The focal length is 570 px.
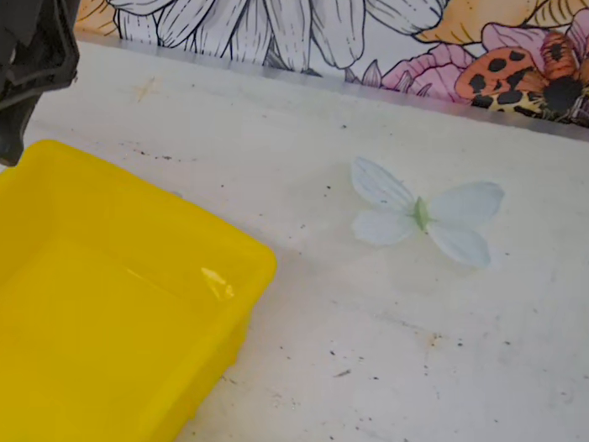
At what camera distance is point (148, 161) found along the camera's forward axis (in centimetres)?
46.5

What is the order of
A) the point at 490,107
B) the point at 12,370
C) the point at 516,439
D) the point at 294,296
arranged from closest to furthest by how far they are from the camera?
the point at 12,370 < the point at 516,439 < the point at 294,296 < the point at 490,107

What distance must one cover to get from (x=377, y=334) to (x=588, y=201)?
0.195 metres

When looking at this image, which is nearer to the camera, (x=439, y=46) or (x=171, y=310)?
(x=171, y=310)

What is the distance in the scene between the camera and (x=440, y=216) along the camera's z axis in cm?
46.7

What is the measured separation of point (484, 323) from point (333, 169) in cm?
15.2

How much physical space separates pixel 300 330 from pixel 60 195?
180mm

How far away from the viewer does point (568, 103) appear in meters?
0.575

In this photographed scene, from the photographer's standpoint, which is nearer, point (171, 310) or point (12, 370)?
point (12, 370)

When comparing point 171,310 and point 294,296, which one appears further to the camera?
point 294,296

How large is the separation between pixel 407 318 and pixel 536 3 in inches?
10.18

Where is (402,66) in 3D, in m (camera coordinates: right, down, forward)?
(0.082, -0.120, 0.579)

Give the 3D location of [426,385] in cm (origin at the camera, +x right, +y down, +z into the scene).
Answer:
(7.3, 9.3, 37.1)

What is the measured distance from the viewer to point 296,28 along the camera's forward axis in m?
0.573

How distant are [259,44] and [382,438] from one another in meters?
0.376

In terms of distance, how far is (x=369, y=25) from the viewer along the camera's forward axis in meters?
0.561

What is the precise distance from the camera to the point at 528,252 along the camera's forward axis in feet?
1.495

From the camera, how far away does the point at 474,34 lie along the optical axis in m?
0.551

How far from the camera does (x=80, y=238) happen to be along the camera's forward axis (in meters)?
0.382

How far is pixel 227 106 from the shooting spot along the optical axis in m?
0.524

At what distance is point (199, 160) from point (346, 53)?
0.182m

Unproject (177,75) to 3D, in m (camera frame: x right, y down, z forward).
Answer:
(-0.110, -0.126, 0.546)

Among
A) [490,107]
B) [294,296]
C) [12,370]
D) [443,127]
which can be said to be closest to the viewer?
[12,370]
